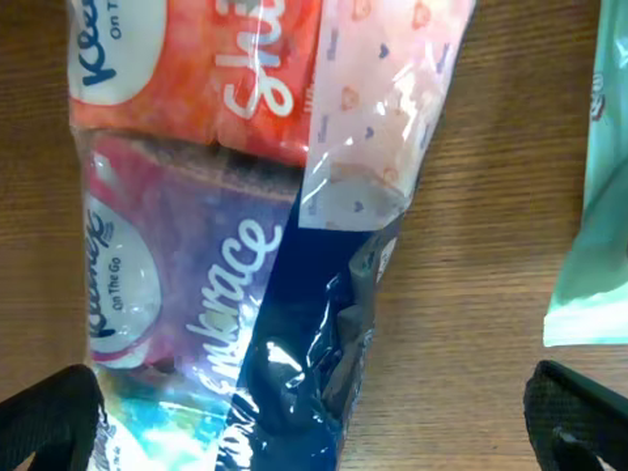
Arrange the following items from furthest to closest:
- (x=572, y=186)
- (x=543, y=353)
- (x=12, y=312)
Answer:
(x=12, y=312) > (x=543, y=353) > (x=572, y=186)

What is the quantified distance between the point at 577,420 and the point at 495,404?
0.259ft

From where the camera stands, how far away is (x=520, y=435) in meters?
0.15

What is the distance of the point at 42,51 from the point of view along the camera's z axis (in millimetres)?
135

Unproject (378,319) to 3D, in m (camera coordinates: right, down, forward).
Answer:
(0.023, 0.029, 0.147)

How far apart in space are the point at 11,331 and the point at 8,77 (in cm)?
10.9

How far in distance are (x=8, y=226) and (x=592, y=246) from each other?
0.20 m

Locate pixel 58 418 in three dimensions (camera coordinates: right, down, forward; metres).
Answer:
(-0.048, 0.034, 0.080)

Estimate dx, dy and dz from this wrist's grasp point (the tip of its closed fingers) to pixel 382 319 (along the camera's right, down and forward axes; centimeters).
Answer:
(2.3, -0.5, 5.2)

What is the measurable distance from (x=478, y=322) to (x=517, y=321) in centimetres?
1.2

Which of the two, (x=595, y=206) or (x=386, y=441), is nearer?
(x=595, y=206)

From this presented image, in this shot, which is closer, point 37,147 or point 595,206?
point 595,206

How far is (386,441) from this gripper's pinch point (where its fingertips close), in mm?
91

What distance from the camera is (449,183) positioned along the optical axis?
0.12 metres

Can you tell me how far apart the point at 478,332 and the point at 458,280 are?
2.1 cm

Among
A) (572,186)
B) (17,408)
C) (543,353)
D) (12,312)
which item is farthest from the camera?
(12,312)

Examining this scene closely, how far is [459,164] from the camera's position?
0.403 feet

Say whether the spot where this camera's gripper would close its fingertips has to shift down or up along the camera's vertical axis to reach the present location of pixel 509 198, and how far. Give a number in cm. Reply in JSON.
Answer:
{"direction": "up", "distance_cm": 4.5}

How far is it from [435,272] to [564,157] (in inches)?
1.97

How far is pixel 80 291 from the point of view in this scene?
16.9 centimetres

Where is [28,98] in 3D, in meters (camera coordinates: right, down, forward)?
(-0.096, -0.046, 0.143)

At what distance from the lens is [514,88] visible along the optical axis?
0.11m

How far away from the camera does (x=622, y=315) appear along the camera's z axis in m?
0.10

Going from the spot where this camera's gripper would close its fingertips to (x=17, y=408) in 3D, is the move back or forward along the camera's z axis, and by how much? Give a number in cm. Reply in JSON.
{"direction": "back", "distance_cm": 2.4}

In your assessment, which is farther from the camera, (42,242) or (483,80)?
(42,242)

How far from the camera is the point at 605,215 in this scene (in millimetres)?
101

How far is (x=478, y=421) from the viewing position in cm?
15.5
